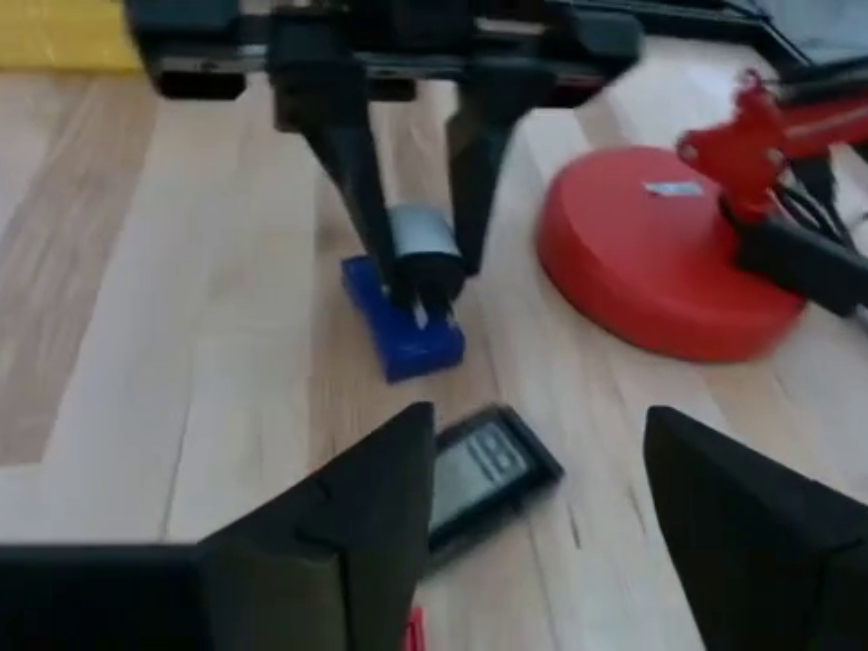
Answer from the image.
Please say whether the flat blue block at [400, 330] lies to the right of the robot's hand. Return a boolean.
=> False
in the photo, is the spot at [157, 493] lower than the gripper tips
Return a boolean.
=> True
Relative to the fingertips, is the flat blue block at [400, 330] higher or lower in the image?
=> Higher
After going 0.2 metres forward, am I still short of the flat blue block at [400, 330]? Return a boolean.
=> False
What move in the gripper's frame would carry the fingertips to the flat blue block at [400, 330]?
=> 0.046 metres to the left / 0.028 metres down / 0.127 metres forward
